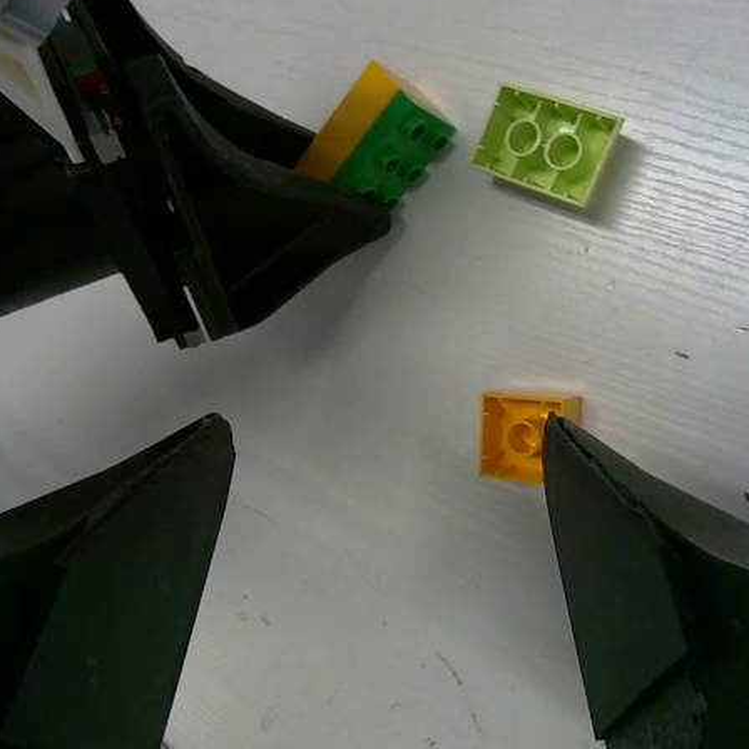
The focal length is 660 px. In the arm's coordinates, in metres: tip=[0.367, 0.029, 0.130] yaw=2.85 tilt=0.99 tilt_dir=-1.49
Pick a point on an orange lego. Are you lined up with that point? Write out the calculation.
Orange lego: pixel (512, 418)
Spot straight below the gripper: (529, 407)
Gap right in the picture ≈ -0.008 m
Gap up in the picture ≈ -0.005 m
Picture right, in the arm's axes = (cos(yaw), sin(yaw)) = (cos(2.85), sin(2.85)) = (-0.958, 0.287)
Picture up, in the arm's axes = (-sin(yaw), cos(yaw)) = (-0.287, -0.958)
Move = gap right * picture right + gap up * picture up = -0.008 * (-0.958, 0.287) + (-0.005) * (-0.287, -0.958) = (0.009, 0.002) m
Target = tip + move = (0.367, 0.029) + (0.009, 0.002) = (0.376, 0.031) m
Distance to move = sqrt(0.009^2 + 0.002^2) = 0.009 m
Lined up (within 0.02 m)? 0.009 < 0.02, so yes
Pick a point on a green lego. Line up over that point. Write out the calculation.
Green lego: pixel (542, 142)
Spot straight below the gripper: (529, 407)
Gap right in the picture ≈ 0.005 m
Gap up in the picture ≈ 0.093 m
Picture right, in the arm's axes = (cos(yaw), sin(yaw)) = (cos(2.85), sin(2.85)) = (-0.958, 0.287)
Picture up, in the arm's axes = (-sin(yaw), cos(yaw)) = (-0.287, -0.958)
Move = gap right * picture right + gap up * picture up = 0.005 * (-0.958, 0.287) + 0.093 * (-0.287, -0.958) = (-0.031, -0.088) m
Target = tip + move = (0.367, 0.029) + (-0.031, -0.088) = (0.336, -0.059) m
Distance to move = sqrt((-0.031)^2 + (-0.088)^2) = 0.093 m
Lined up before the move (within 0.02 m)? 0.093 >= 0.02, so no
